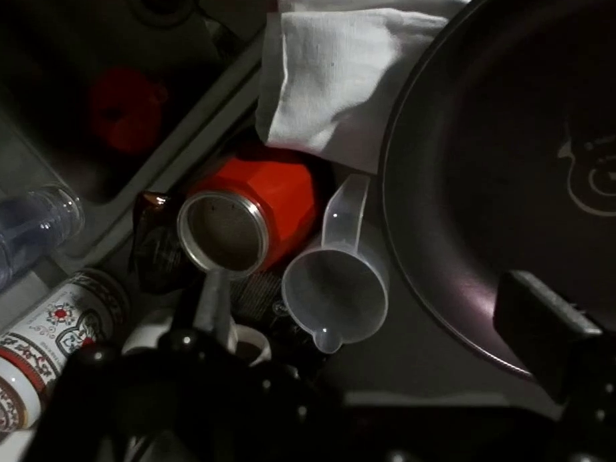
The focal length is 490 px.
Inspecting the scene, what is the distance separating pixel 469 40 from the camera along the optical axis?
323 mm

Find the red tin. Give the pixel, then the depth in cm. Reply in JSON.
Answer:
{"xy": [277, 201], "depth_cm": 34.4}

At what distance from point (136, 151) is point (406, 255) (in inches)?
13.59

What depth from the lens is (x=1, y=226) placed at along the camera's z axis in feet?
1.543

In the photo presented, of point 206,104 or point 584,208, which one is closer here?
point 584,208

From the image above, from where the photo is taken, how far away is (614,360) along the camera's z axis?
0.115 m

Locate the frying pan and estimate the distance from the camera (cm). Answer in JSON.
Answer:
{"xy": [509, 124], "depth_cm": 36.2}

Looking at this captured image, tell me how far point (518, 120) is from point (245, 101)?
8.47 inches

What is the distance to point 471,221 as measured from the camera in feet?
1.307

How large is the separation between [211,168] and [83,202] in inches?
9.36

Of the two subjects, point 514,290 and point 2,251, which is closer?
point 514,290

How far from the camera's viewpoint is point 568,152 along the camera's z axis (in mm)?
360

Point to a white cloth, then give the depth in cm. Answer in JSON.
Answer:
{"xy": [334, 78], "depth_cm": 33.7}

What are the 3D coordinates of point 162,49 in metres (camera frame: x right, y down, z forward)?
(-0.188, -0.235, 0.624)

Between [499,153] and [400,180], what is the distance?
0.250 feet

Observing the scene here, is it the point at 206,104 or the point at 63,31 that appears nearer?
the point at 206,104

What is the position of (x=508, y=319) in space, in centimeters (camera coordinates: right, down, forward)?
(6.3, 2.8, 16.0)

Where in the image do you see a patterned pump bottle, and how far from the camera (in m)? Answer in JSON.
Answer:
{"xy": [47, 331], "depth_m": 0.477}

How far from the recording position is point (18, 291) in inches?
23.89

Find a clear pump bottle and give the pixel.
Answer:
[23,231]

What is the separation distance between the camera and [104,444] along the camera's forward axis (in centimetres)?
8.0

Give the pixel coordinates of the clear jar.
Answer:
(334, 295)

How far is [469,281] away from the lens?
0.404 m
